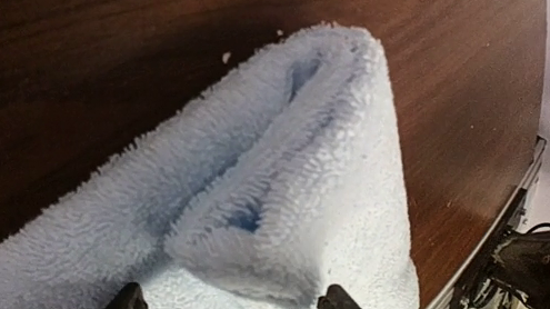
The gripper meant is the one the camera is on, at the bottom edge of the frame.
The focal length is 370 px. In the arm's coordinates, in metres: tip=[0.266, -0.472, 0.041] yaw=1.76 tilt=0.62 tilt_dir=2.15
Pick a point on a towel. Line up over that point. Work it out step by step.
Towel: pixel (262, 198)
Going straight down, the gripper lands at: (207, 277)
Error right in the image ~ 0.002 m
Error up in the image ~ 0.035 m
Image right, in the arm's axes = (cos(yaw), sin(yaw)) = (cos(1.76), sin(1.76)) = (-0.188, 0.982)
Image up, in the arm's axes = (-sin(yaw), cos(yaw)) = (-0.982, -0.188)
Move = error right * image right + error up * image up = 0.002 * (-0.188, 0.982) + 0.035 * (-0.982, -0.188) = (-0.035, -0.005) m
Goal = tip + move = (0.266, -0.472) + (-0.035, -0.005) = (0.231, -0.477) m
Length of the move = sqrt((-0.035)**2 + (-0.005)**2) = 0.035 m
Lined up to begin with (within 0.02 m)? 0.035 >= 0.02, so no
